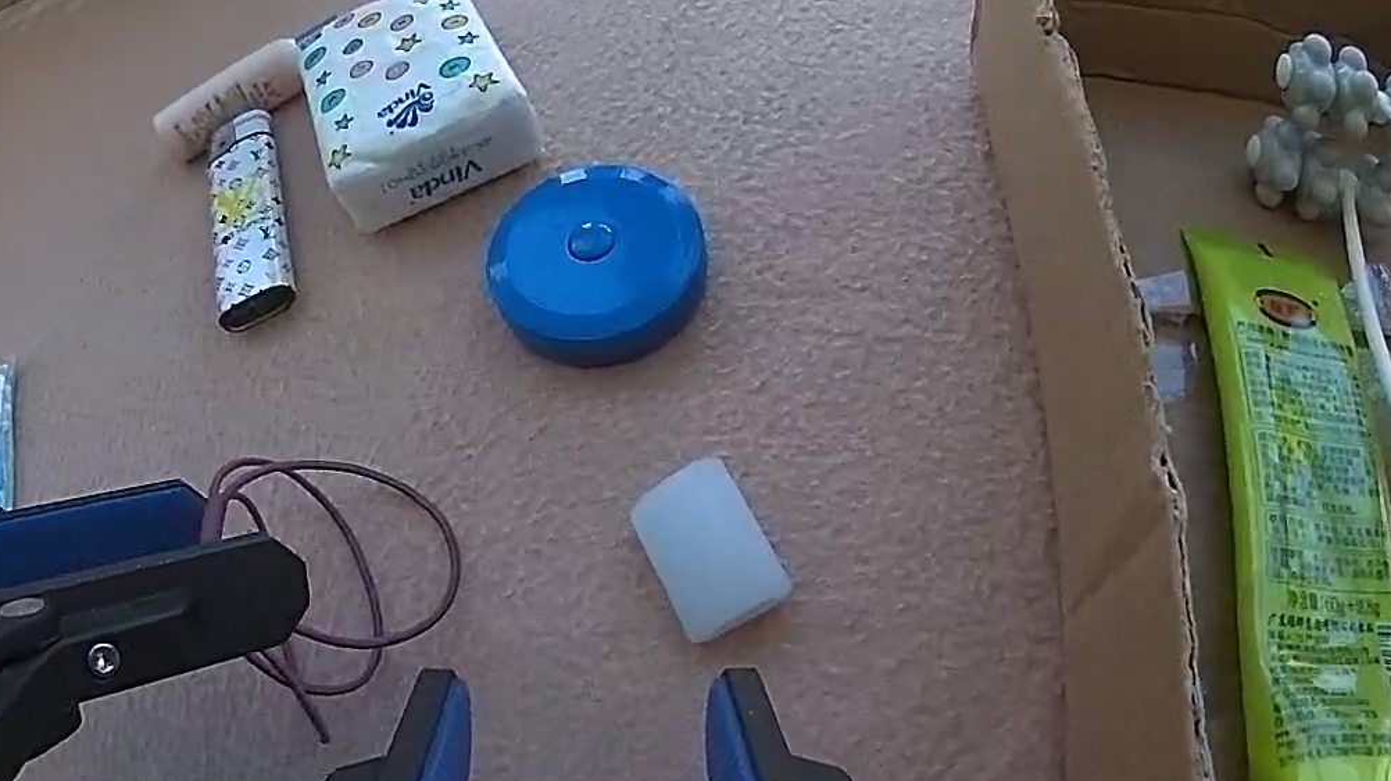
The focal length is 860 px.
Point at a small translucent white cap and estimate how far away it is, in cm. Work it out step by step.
Pixel: (700, 534)
Opposite edges: (672, 475), (745, 621)
Apparent size = √((745 − 672)² + (621 − 475)²) = 163 px
Physical size ≈ 3.1 cm
Distance from the camera = focal length × physical size / apparent size = 860 × 3.1 / 163 = 16.4 cm
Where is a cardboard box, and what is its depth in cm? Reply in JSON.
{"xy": [1139, 14], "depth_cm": 16.4}
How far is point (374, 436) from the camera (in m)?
0.195
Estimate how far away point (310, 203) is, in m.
0.232
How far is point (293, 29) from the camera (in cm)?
27.5
